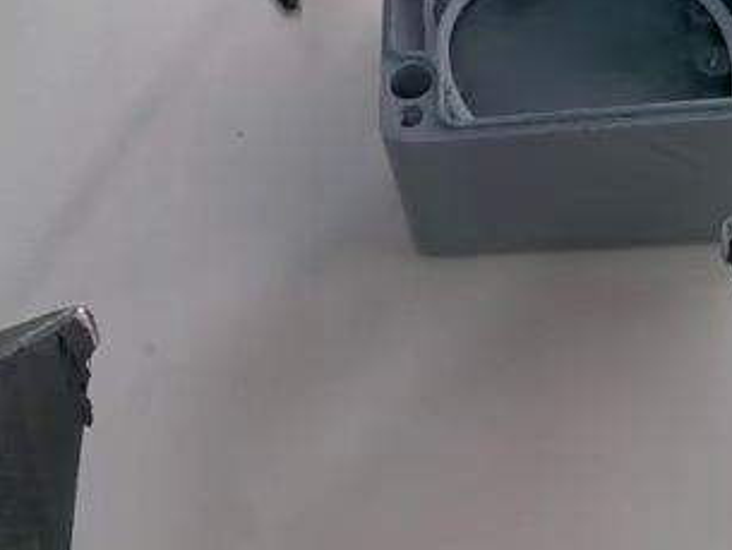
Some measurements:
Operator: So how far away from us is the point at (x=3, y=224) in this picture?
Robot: Roughly 21.1 cm
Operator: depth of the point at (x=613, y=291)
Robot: Roughly 18.9 cm
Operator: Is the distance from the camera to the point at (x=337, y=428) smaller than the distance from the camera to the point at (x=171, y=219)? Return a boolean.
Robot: True
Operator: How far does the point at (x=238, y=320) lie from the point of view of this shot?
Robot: Roughly 19.2 cm
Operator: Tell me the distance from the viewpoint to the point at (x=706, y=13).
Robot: Roughly 19.7 cm
